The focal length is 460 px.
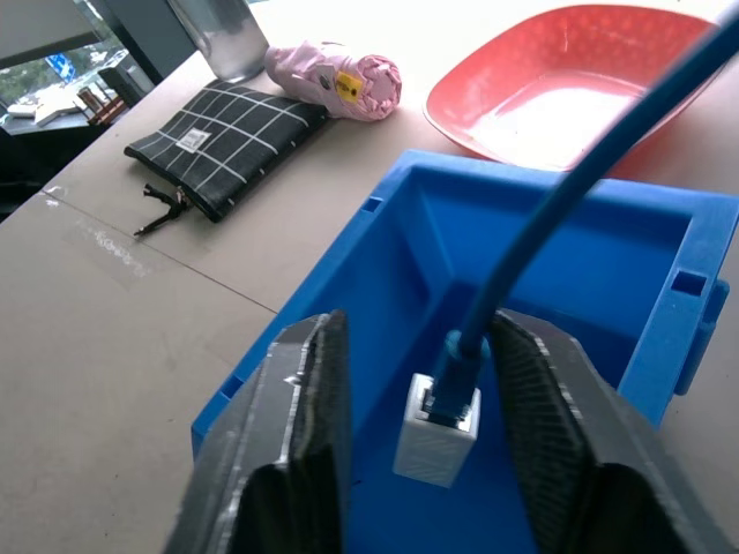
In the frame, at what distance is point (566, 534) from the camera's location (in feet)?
0.207

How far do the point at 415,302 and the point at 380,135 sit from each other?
0.734 feet

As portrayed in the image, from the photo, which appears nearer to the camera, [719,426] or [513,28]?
[719,426]

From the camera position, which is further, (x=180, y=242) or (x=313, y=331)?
(x=180, y=242)

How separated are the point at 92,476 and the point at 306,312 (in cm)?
22.5

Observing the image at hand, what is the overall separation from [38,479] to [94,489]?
0.181ft

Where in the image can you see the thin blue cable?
[576,185]

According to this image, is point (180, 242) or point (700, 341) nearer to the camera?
point (700, 341)

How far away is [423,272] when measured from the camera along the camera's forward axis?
23.3 centimetres

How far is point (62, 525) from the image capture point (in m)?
0.276

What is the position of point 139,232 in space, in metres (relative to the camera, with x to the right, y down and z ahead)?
(-0.227, -0.045, 0.458)

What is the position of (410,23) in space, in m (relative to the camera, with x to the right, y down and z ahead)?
(0.053, -0.286, 0.511)

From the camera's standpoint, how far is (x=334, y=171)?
1.319ft

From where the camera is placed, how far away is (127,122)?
670 mm

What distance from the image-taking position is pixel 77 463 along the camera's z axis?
0.998 ft

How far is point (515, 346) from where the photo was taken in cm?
8.0

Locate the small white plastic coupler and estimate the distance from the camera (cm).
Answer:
(438, 444), 10.6 cm

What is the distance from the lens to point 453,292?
9.88 inches

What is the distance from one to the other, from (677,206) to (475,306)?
102mm
